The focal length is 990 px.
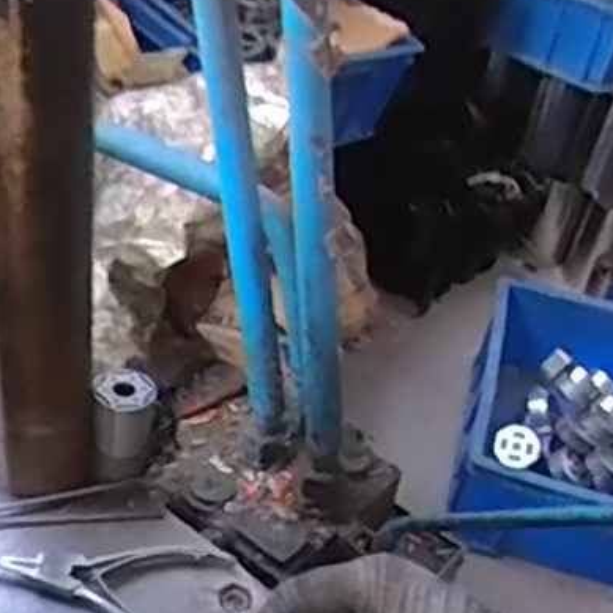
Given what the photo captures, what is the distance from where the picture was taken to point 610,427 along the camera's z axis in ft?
4.044

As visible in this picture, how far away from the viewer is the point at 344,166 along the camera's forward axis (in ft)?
5.024

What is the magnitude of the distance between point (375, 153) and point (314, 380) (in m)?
0.876

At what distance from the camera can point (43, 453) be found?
23.30 inches

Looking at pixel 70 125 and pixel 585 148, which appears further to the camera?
pixel 585 148

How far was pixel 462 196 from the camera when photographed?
1.667 metres

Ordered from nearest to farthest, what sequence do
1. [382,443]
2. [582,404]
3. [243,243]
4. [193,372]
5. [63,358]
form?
[63,358] < [243,243] < [193,372] < [582,404] < [382,443]

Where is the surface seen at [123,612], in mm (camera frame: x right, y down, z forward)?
(-102, 171, 536)

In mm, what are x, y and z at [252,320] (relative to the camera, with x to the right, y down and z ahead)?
(-38, 10, 698)

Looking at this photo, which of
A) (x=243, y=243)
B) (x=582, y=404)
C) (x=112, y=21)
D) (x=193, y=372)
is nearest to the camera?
(x=243, y=243)

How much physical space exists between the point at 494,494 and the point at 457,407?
0.871 feet

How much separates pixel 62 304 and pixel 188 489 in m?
0.246

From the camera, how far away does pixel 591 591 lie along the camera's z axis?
1.181 meters

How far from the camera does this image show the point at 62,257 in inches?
20.54

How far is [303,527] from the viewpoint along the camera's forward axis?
0.730 metres

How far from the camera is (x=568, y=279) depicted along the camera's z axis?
5.905 ft

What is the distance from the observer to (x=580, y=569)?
3.992ft

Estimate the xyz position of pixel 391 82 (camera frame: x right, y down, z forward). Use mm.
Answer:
(114, -306, 1419)

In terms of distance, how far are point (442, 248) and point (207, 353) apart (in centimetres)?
83.0

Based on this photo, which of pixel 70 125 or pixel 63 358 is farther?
pixel 63 358

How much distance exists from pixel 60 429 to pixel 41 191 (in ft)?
0.546

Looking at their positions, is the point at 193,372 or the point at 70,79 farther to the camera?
the point at 193,372

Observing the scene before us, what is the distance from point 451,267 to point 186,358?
863 millimetres
